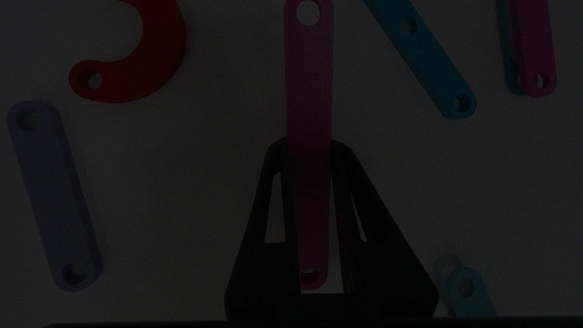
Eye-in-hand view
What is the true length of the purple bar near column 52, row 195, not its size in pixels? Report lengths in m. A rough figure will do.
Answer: 0.09 m
